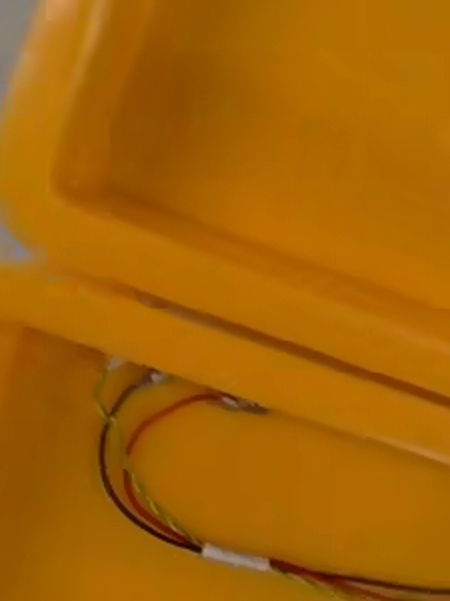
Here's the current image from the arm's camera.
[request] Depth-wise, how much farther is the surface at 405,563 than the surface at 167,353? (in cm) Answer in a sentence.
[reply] The camera's distance to the surface at 405,563 is greater than its distance to the surface at 167,353 by 8.2 cm.
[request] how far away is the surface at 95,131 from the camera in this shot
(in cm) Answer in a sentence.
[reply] Relative to the camera, the surface at 95,131 sits at a depth of 23.9 cm.
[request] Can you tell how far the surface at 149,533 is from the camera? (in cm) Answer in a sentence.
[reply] In camera coordinates, the surface at 149,533 has a depth of 28.0 cm.
